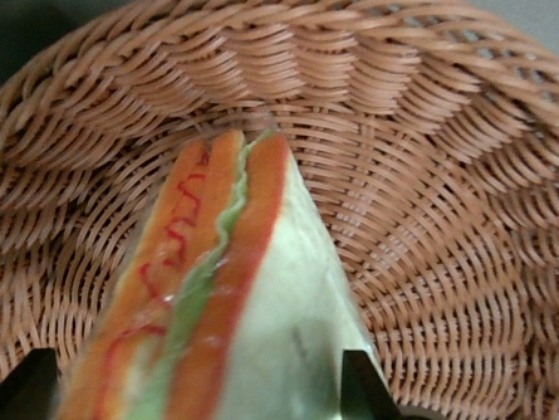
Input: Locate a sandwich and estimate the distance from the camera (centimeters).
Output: (222, 297), 13.7 centimetres
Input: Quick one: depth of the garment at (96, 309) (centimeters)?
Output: no garment in view
